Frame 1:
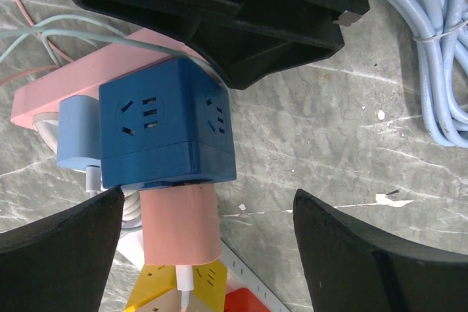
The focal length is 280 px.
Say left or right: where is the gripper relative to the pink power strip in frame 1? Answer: right
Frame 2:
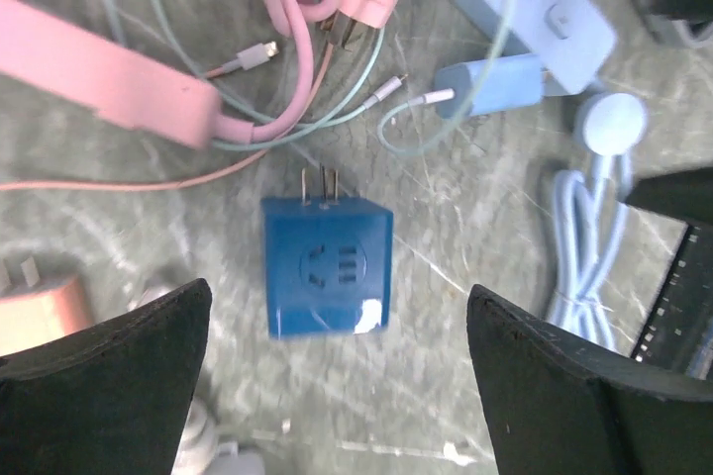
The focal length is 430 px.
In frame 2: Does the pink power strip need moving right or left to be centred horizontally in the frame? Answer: right
